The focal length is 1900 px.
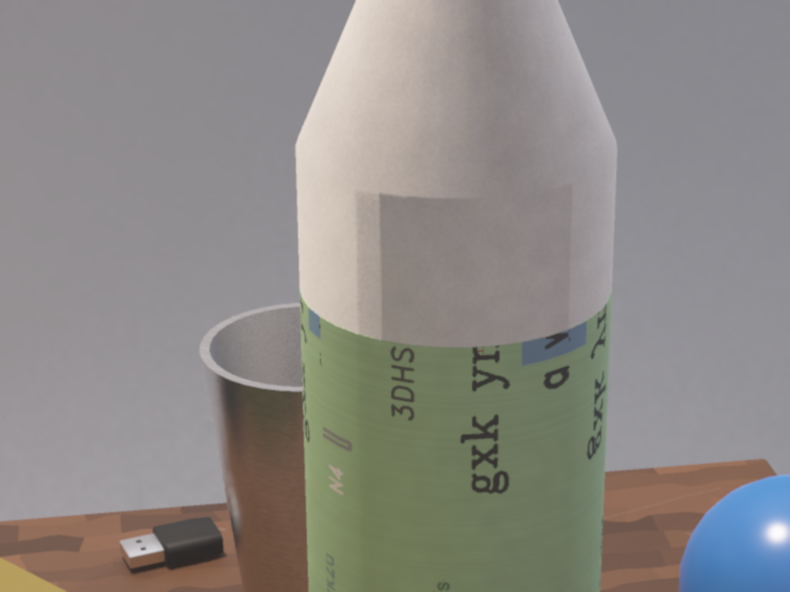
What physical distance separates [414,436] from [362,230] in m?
0.05

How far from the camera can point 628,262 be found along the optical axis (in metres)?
2.57

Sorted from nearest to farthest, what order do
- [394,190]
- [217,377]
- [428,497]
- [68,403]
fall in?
[394,190] → [428,497] → [217,377] → [68,403]

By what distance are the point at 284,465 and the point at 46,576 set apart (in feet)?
0.35

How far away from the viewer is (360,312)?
1.423ft

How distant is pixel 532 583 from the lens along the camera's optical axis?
458mm

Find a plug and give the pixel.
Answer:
[175, 544]

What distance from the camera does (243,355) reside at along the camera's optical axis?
608mm

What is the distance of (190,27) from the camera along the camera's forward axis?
3717 mm

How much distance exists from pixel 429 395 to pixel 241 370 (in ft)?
0.60

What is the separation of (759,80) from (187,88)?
1010 mm

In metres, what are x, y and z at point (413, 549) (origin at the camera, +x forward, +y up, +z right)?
(0.451, -0.060, 0.004)

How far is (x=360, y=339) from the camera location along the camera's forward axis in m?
0.44

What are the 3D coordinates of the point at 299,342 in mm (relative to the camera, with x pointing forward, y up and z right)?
(616, -15, -31)

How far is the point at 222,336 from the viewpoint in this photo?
1.960 ft

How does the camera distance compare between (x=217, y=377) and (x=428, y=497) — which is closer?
(x=428, y=497)

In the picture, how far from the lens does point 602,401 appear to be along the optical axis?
0.46 meters

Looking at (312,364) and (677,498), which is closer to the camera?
(312,364)
